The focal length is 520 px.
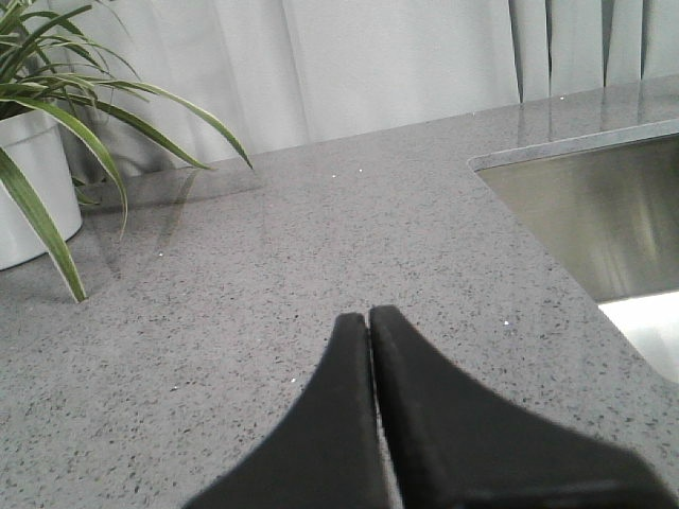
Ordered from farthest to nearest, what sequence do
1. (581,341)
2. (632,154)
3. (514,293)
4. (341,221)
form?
(632,154) → (341,221) → (514,293) → (581,341)

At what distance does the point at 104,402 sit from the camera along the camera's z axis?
0.936ft

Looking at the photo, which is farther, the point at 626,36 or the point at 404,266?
the point at 626,36

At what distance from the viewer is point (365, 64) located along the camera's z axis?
2.183 feet

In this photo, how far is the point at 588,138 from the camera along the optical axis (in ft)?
1.739

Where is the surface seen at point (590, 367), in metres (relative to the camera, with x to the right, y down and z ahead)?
(0.122, 0.063, 0.243)

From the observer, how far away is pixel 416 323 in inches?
11.49

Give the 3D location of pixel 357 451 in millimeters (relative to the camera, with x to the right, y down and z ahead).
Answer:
(3, 22, 52)

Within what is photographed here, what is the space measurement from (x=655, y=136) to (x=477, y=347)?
39.6 cm

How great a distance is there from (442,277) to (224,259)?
0.178 metres

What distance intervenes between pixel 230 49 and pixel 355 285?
0.423 m

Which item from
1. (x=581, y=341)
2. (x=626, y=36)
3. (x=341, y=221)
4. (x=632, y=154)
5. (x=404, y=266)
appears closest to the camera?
(x=581, y=341)

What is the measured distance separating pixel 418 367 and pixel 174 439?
0.702 ft

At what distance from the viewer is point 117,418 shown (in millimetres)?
272

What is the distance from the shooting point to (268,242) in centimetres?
43.4

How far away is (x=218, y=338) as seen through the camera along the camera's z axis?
316mm

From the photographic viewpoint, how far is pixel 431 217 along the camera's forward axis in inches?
16.50

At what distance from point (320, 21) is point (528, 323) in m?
0.480

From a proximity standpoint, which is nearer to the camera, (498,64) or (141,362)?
(141,362)

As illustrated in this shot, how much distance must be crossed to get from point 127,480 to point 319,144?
0.516m

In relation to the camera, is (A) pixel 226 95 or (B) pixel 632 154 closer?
(B) pixel 632 154

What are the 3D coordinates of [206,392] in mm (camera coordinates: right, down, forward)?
(-62, 84, 270)

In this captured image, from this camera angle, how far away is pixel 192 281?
39.5cm
